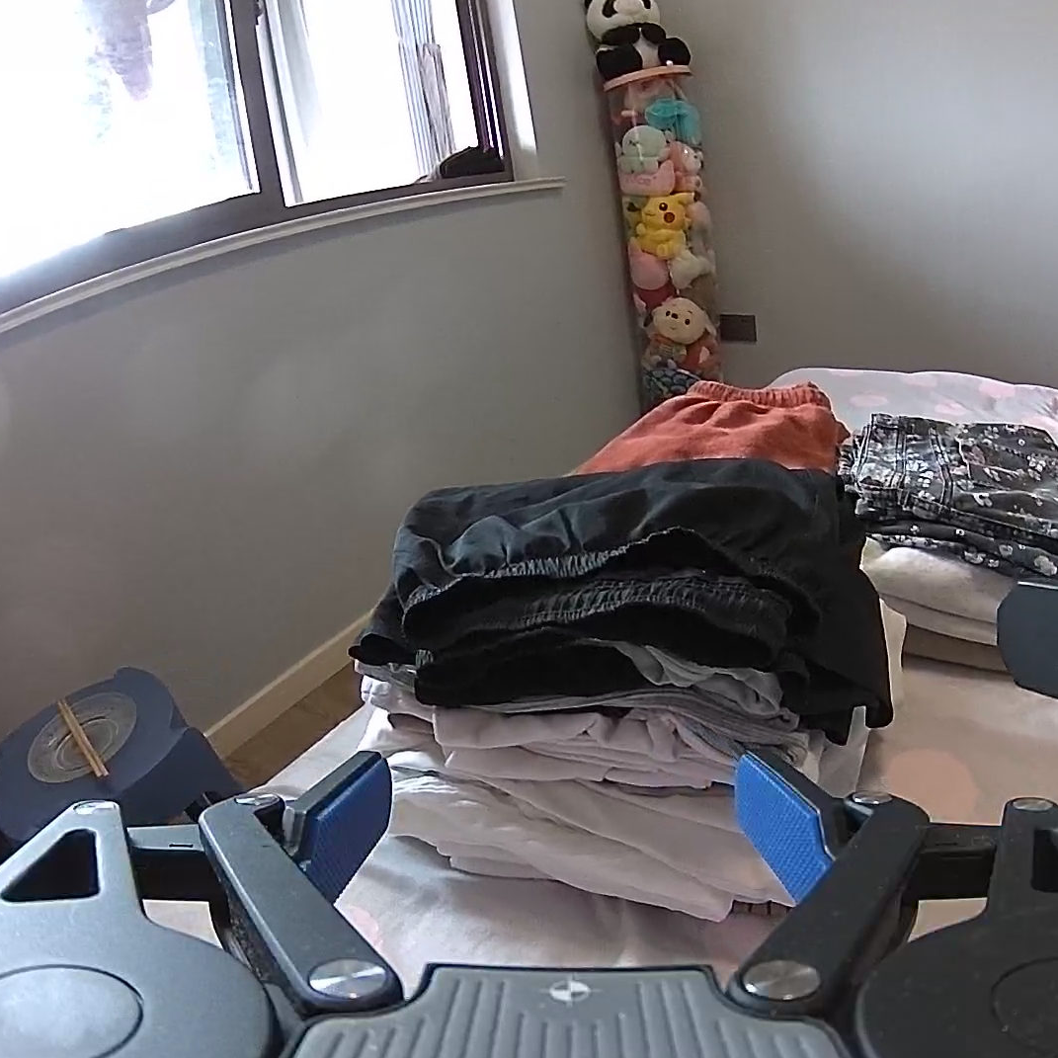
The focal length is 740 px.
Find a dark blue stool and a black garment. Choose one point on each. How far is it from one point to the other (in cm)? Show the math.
Dark blue stool: pixel (165, 773), depth ≈ 65.2 cm
Black garment: pixel (730, 564), depth ≈ 35.6 cm
Gap in the image plane ≈ 52.5 cm
Depth gap = 65.2 - 35.6 = 29.6 cm
Distance = sqrt(gap in the image plane^2 + depth gap^2) = sqrt(52.5^2 + 29.6^2) = 60.3 cm
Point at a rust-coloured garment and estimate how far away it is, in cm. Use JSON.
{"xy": [785, 426], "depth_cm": 68.0}
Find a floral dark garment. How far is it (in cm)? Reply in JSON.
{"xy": [994, 497], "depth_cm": 53.5}
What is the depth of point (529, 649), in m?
0.365
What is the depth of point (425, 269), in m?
1.505
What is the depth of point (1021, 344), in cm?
165.7
